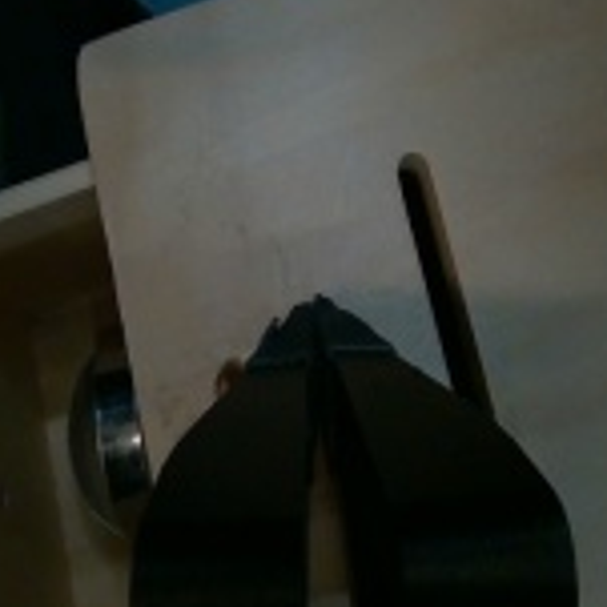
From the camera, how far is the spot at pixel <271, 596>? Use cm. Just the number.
7.1
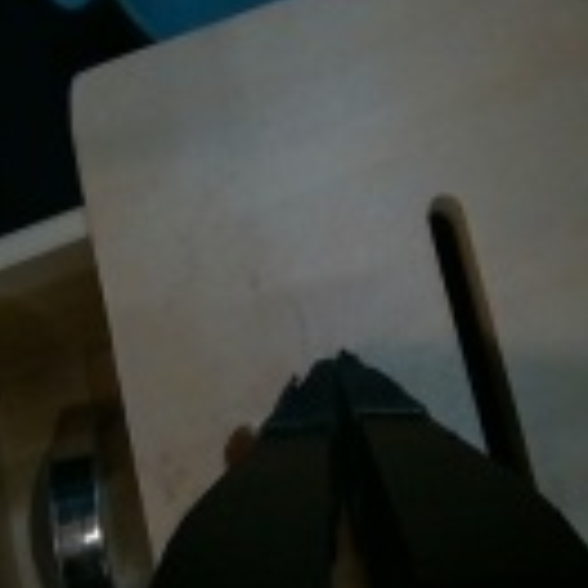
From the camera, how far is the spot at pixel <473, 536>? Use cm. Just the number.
8.2
